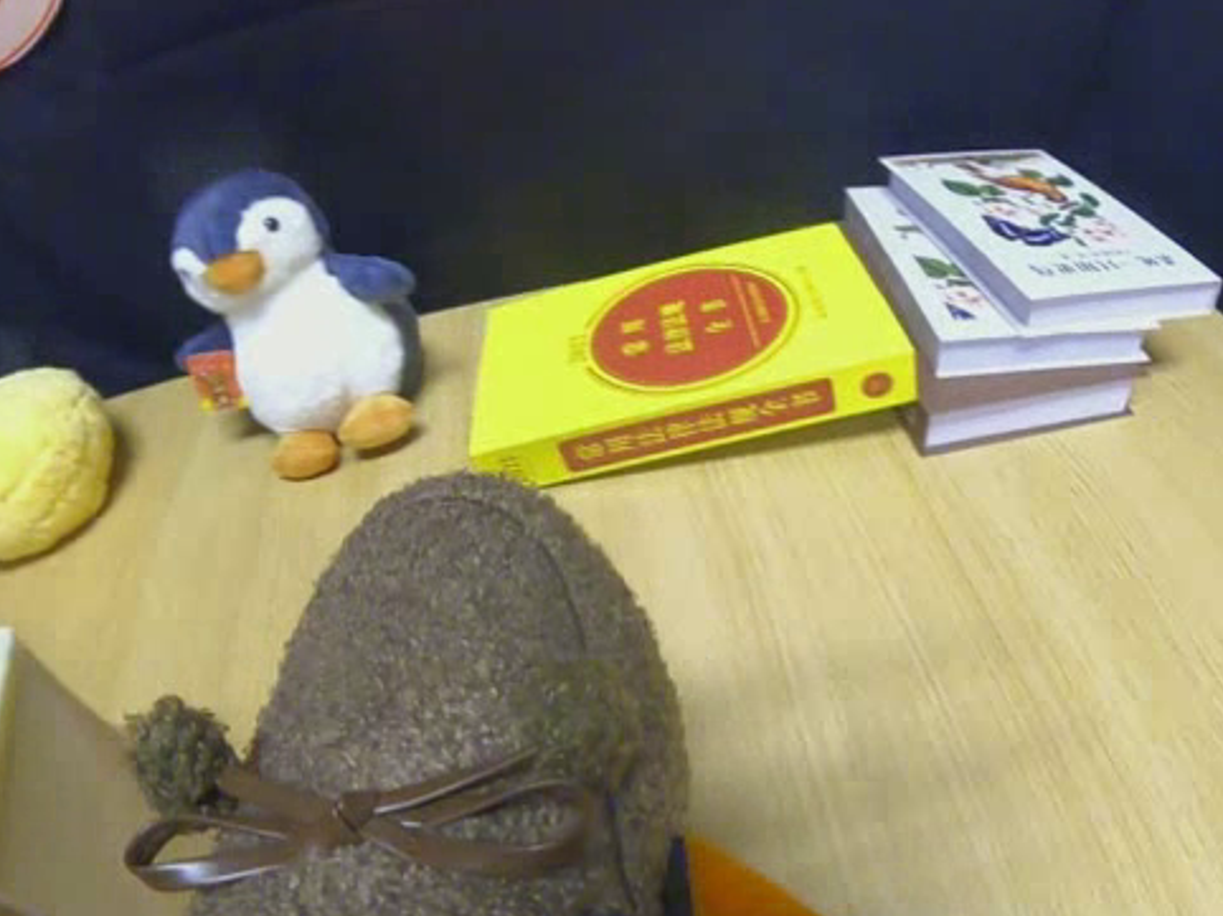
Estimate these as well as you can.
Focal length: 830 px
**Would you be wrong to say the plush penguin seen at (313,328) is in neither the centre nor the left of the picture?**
Yes

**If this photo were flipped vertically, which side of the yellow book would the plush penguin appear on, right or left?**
Left

